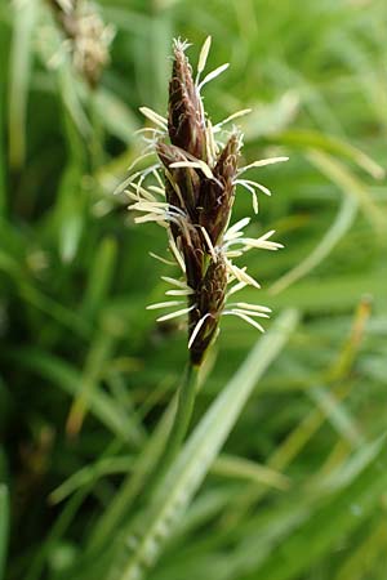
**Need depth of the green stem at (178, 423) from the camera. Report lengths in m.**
0.109

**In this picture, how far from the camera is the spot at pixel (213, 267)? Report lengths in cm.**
9.3

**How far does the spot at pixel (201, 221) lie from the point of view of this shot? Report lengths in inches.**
3.6

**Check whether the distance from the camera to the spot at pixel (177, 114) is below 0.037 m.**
No

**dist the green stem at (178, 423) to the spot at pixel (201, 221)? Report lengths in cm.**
2.3

